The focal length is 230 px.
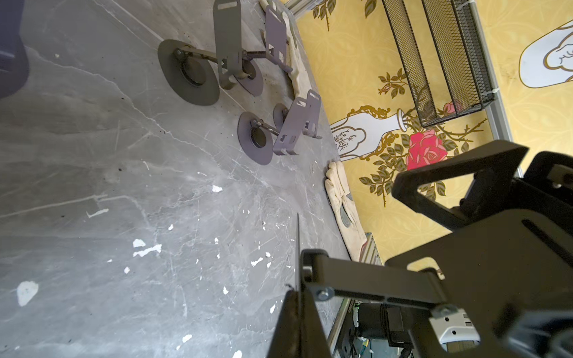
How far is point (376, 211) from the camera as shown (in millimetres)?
748

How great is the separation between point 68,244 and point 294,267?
0.932 ft

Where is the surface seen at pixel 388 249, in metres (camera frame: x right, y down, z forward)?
(0.347, 0.222, 0.756)

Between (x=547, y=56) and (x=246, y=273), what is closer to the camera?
(x=246, y=273)

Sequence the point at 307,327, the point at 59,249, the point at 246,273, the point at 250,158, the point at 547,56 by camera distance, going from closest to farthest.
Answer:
the point at 307,327, the point at 59,249, the point at 246,273, the point at 250,158, the point at 547,56

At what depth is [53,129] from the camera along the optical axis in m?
0.18

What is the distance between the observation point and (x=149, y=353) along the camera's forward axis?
0.19m

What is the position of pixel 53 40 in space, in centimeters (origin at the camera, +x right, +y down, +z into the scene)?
(-19.0, -10.6, 19.0)

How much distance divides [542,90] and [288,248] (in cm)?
68.4

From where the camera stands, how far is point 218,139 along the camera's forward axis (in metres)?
0.31

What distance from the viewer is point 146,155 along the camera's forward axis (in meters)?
0.23

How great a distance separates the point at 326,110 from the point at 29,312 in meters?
0.73

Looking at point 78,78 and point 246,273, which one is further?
point 246,273

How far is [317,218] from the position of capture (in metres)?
0.48

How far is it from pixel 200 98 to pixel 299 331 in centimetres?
29.6

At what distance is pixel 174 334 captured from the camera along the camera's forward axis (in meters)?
0.21

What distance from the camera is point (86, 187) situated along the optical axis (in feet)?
0.60
